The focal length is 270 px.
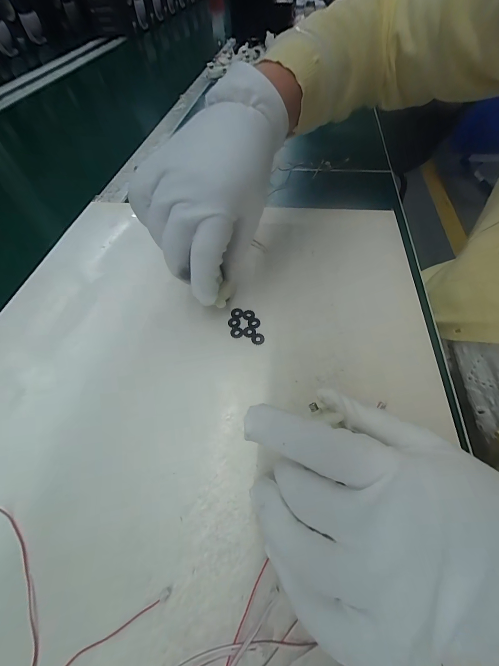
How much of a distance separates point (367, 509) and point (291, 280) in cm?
19.9

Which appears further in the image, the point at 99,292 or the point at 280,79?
the point at 99,292

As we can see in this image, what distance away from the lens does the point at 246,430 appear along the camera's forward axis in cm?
14.9

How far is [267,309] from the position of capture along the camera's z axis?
24.8 cm

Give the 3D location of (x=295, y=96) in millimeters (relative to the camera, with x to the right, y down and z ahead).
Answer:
(36, -182, 211)

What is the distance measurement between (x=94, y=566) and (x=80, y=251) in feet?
0.92

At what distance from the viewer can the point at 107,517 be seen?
16.4cm

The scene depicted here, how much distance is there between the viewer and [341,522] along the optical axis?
0.12 metres

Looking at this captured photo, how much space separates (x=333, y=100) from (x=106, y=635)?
0.40 meters

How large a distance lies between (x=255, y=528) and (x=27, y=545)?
0.430ft

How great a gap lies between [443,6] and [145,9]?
4.407ft

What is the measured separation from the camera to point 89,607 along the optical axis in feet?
0.46

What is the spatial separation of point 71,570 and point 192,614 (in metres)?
0.07

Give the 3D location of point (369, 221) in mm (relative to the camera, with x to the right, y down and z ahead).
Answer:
(138, -128, 315)

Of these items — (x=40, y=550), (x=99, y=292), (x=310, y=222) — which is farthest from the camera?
(x=310, y=222)

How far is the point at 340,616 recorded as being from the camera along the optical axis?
0.11 metres

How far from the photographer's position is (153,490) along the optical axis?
0.17 metres

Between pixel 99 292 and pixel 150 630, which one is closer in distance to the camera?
pixel 150 630

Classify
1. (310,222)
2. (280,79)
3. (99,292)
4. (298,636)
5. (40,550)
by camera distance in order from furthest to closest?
(310,222), (99,292), (280,79), (40,550), (298,636)

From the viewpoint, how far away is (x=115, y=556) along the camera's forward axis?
154mm

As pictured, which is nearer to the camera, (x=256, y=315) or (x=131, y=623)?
(x=131, y=623)

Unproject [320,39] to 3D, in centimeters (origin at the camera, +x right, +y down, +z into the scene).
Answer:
(5.8, -23.8, 22.2)

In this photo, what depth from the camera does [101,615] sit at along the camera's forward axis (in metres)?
0.14
